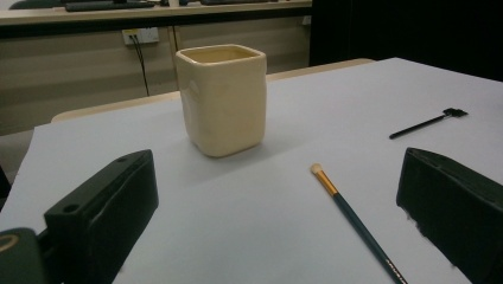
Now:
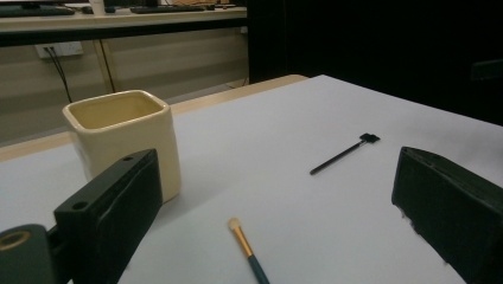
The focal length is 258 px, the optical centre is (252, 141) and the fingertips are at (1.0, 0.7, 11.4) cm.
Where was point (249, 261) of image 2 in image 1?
[334, 198]
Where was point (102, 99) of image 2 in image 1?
[204, 50]
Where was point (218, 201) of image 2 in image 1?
[299, 151]
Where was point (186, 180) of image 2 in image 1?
[266, 134]
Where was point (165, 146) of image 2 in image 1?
[258, 91]
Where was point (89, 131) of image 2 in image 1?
[202, 65]
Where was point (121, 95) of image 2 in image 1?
[219, 48]
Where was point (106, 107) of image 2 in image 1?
[209, 54]
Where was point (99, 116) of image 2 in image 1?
[207, 58]
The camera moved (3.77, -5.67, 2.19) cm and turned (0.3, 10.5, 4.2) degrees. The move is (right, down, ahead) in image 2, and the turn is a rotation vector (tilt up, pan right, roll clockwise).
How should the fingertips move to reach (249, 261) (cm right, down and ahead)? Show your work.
In image 1: (334, 198)
Lens distortion: small
With the camera's turn undone = (334, 198) rotated by (-0.3, -10.5, -4.2) degrees = (288, 193)
Shift in y = 193 - 261 = -68 px
Pixels from centre = 193 - 141 = 52 px
Depth = (focal length * move down - pixels from centre * move ahead) / shift = (258 * (-5.67) - 52 * 2.19) / (-68) = (-1462.86 - 113.88) / (-68) = -1576.74 / (-68) = 23.2 cm
Right of the camera = (x - centre x) * depth / focal length = (249 - 252) * 23.2 / 258 = -0.3 cm
Down from the camera = (y - centre y) * depth / focal length = (261 - 141) * 23.2 / 258 = 10.8 cm
From the fingertips = (right, down, depth) - fingertips = (-0.3, 10.8, 23.2) - (1.0, 0.7, 11.4) = (-1.3, 10.1, 11.8) cm
Would the fingertips close on that exact spot? no
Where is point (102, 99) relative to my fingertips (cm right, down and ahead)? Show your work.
In image 1: (204, 50)
Lens distortion: small
With the camera's turn undone = (204, 50) rotated by (-0.3, -10.5, -4.2) degrees = (146, 52)
Shift in y = 52 - 99 = -47 px
Pixels from centre = 52 - 141 = -89 px
Depth = (focal length * move down - pixels from centre * move ahead) / shift = (258 * (-5.67) - (-89) * 2.19) / (-47) = (-1462.86 - (-194.91)) / (-47) = -1267.95 / (-47) = 27.0 cm
Right of the camera = (x - centre x) * depth / focal length = (102 - 252) * 27.0 / 258 = -15.7 cm
Down from the camera = (y - centre y) * depth / focal length = (99 - 141) * 27.0 / 258 = -4.4 cm
From the fingertips = (right, down, depth) - fingertips = (-15.7, -4.4, 27.0) - (1.0, 0.7, 11.4) = (-16.7, -5.1, 15.6) cm
Would the fingertips close on that exact spot? no
